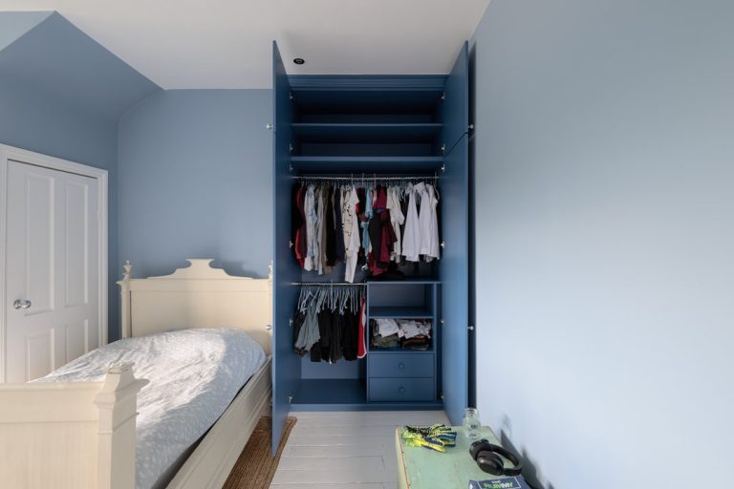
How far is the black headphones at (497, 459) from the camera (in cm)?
126.0
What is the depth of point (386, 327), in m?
2.564
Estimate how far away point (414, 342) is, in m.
2.574
